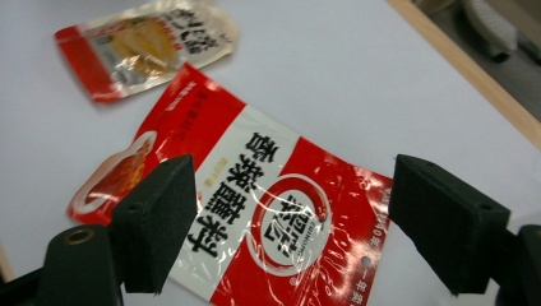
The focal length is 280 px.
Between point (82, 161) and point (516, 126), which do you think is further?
point (516, 126)

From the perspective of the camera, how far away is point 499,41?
144.7 centimetres

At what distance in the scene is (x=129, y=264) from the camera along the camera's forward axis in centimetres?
6.7

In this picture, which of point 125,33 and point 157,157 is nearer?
point 157,157

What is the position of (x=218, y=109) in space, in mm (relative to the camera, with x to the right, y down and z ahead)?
(-44, -38, 240)

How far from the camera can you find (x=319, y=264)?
21.3cm

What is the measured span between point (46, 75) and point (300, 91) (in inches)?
8.98

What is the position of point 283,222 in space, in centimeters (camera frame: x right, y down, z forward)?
(1.1, 5.6, 22.3)

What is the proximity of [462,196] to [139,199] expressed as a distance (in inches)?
3.25

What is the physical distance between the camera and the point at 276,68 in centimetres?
29.7

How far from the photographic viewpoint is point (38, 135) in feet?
0.69

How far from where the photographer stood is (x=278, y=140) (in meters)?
0.25

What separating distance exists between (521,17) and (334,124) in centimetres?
128.2

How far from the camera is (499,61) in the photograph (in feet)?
4.93

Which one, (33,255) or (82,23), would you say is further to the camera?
(82,23)

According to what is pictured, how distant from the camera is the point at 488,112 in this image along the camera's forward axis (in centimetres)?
35.0

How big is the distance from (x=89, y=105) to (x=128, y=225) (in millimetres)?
210

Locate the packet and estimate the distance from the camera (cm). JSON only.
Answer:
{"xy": [255, 216], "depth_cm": 21.9}
